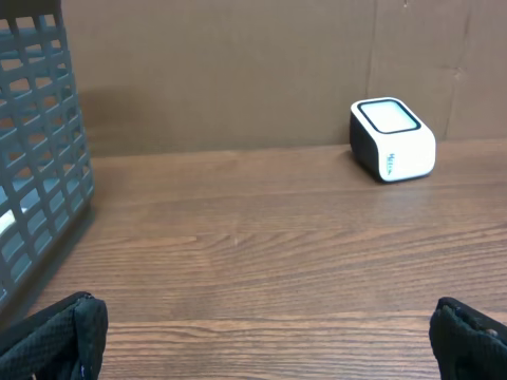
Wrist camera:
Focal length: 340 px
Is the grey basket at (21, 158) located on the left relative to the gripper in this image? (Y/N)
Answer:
Y
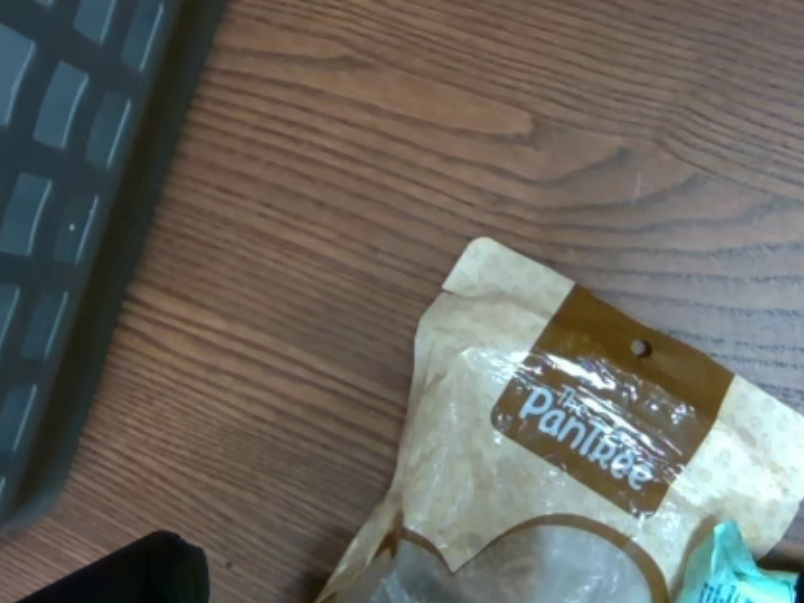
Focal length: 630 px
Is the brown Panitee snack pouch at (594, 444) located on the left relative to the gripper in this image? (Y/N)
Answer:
N
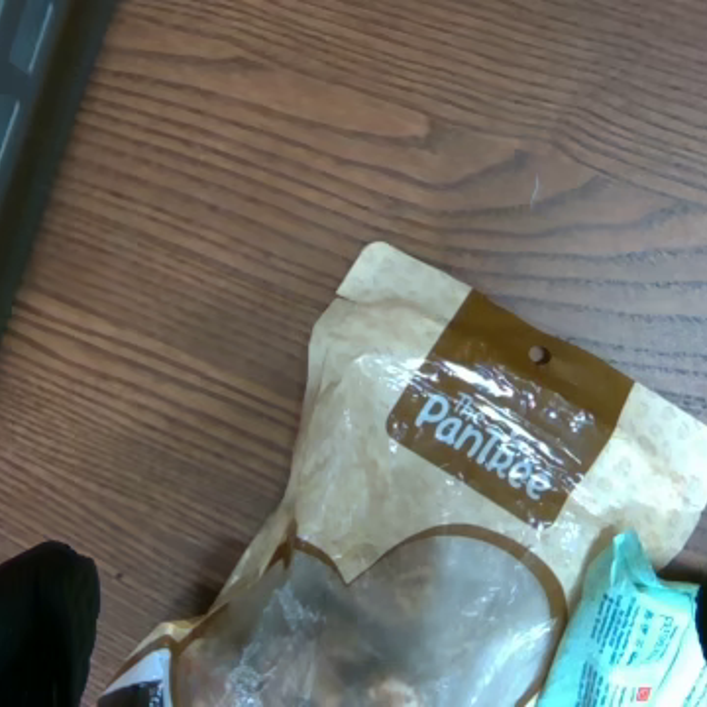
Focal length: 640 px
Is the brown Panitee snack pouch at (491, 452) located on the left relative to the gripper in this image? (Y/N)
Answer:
N
